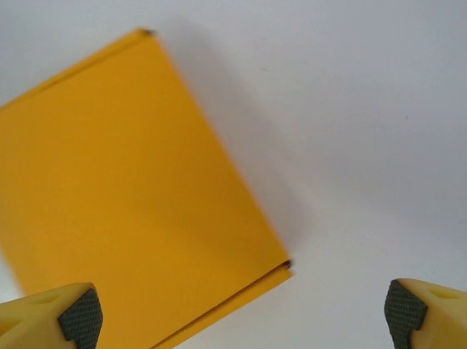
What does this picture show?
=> A slightly blurry close view of an orange-yellow, box-like object on a pale surface, with two yellow and dark gripper fingertips at the bottom corners.
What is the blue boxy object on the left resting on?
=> The boxy object on the left is orange-yellow, not blue, and it is on a plain pale surface.
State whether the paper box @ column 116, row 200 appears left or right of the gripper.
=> The side of the gripper that the paper box @ column 116, row 200 is on is the left.
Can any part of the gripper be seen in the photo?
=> Yes, at the bottom corners.
